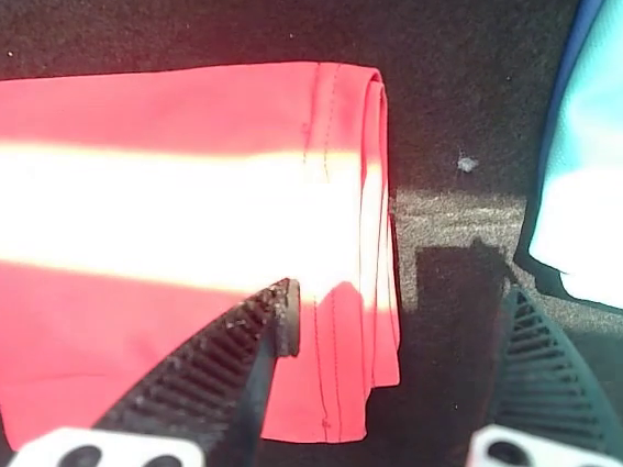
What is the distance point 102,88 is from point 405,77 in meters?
0.114

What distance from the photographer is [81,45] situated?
0.190m

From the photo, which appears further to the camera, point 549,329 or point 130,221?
point 130,221

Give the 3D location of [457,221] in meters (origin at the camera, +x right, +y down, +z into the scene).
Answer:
(0.061, -0.005, 0.208)

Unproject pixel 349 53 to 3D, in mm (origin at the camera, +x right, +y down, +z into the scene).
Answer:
(14, -67, 183)

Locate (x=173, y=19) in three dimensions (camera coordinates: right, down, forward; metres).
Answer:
(-0.051, -0.079, 0.183)

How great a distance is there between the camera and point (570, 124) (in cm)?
16.1

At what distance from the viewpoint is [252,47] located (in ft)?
0.605

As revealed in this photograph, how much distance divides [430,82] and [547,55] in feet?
0.137

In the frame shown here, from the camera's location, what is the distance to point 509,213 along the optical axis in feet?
0.672

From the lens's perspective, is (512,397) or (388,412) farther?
(388,412)

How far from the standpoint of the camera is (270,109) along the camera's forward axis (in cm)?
17.6

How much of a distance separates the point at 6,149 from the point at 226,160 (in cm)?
8.4

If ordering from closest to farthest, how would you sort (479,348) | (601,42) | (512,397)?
(512,397) < (601,42) < (479,348)

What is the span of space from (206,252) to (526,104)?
0.133m

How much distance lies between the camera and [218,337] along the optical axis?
0.108m

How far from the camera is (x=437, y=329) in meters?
0.228

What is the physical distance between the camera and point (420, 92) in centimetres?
18.7

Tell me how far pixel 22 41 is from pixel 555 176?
202mm

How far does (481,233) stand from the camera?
20.9 centimetres

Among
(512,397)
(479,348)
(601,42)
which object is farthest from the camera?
(479,348)

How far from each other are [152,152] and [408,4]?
0.352 ft

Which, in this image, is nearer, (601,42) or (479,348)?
(601,42)
